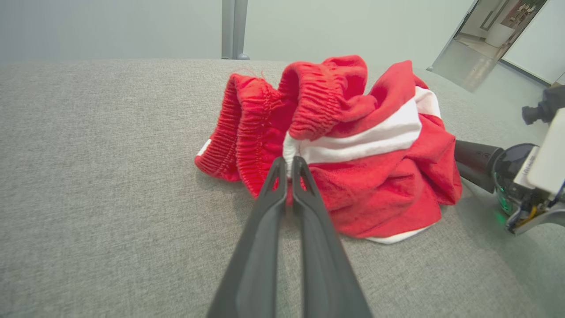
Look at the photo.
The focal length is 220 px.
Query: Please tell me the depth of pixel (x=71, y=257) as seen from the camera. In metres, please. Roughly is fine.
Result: 0.11m.
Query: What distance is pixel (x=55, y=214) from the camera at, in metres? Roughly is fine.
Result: 0.12m.
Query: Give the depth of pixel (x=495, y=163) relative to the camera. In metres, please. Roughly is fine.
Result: 0.19m.
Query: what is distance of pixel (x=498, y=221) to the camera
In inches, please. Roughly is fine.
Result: 8in.
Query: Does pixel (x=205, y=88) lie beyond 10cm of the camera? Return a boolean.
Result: True
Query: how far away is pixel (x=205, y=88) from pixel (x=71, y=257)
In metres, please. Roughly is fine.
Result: 0.19m.
